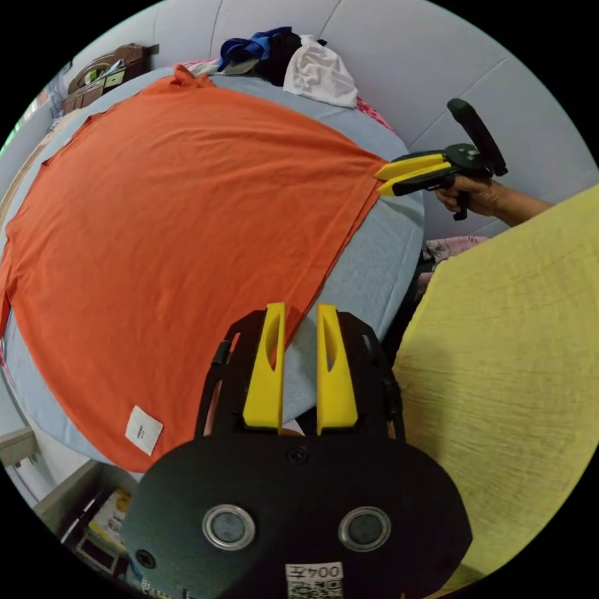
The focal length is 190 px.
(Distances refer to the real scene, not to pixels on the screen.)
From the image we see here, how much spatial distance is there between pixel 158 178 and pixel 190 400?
39.0cm

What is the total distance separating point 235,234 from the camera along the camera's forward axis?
0.275m

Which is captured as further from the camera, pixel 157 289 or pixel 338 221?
pixel 338 221

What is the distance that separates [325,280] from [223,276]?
0.161 meters

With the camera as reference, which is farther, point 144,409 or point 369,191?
point 369,191

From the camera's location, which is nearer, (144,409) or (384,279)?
(144,409)

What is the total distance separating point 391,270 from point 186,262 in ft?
1.258

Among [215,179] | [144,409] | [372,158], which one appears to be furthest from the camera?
[372,158]

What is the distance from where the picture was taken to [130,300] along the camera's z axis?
215mm

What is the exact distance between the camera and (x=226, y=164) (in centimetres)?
29.2

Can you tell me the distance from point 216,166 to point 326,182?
8.67 inches

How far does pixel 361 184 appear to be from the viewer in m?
0.372

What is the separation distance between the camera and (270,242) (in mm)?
288

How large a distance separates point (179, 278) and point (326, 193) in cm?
30.4

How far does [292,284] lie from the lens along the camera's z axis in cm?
28.7

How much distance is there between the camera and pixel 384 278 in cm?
35.9

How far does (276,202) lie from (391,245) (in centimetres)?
26.2

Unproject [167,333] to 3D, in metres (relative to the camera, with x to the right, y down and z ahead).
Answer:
(-0.185, 0.045, 0.223)

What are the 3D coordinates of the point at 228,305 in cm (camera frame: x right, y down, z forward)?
(-10.1, 0.8, 25.5)

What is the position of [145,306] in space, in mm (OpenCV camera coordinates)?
(-224, 7, 219)

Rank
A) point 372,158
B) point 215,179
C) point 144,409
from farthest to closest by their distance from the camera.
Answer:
point 372,158 → point 215,179 → point 144,409

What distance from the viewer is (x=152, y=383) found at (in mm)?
202

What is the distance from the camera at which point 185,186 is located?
0.265 m
